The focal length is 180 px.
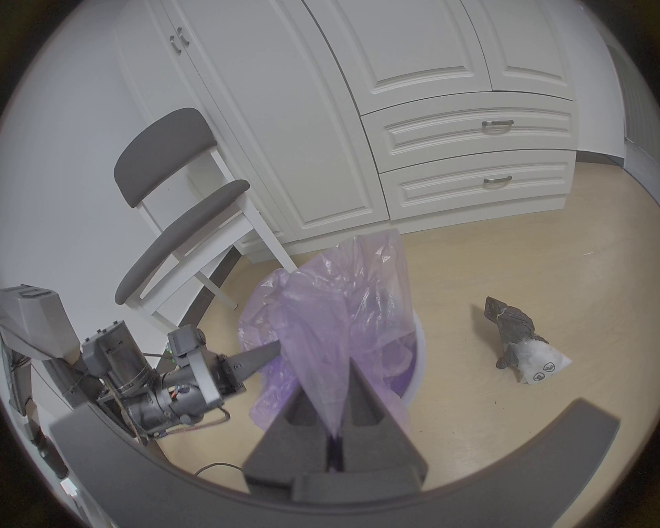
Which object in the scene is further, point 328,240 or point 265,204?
point 328,240

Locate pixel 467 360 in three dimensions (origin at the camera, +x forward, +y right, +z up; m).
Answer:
(0.299, 0.300, -0.210)

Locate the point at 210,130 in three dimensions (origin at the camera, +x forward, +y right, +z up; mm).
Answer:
(443, -408, 453)

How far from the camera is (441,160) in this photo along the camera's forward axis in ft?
1.426

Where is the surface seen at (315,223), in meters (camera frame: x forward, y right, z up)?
(0.716, -0.060, 0.163)

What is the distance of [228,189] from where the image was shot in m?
0.275

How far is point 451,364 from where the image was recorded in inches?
12.20

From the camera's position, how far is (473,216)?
0.544m

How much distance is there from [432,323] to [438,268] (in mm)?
186

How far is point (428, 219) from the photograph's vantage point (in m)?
0.603

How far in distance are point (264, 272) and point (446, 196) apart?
33.98 inches

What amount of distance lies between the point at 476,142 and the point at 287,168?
60.8cm

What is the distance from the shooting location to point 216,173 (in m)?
0.590

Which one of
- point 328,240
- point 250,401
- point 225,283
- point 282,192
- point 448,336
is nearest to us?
point 448,336

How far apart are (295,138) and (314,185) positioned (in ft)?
0.556

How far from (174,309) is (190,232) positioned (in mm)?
767

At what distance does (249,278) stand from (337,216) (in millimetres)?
575

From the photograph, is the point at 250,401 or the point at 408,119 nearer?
the point at 408,119

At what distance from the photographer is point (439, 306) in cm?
41.9

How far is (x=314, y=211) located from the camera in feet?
2.203

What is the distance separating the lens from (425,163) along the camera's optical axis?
45.7cm

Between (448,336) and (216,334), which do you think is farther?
(216,334)

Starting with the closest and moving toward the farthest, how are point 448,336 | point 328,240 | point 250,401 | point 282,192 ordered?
point 448,336 → point 250,401 → point 282,192 → point 328,240
